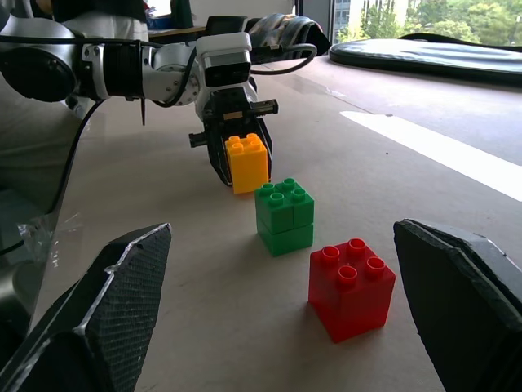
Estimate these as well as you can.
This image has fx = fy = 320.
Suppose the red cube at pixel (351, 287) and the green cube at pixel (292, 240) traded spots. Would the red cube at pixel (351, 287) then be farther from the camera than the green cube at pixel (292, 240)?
Yes.
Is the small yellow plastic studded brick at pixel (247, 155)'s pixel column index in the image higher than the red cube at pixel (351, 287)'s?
No.
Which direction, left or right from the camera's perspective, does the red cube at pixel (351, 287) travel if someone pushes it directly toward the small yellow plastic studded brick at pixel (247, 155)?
Left.
